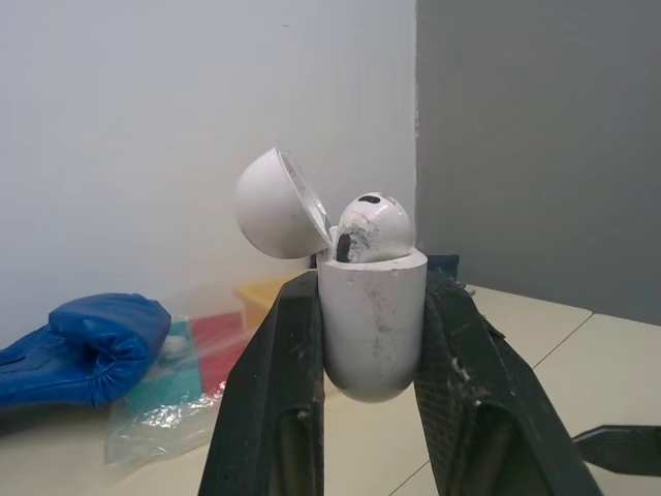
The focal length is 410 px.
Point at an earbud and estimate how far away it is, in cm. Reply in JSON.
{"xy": [375, 229], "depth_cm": 7.4}
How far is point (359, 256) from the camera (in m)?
0.074
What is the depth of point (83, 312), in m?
0.362
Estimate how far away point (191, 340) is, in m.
0.491
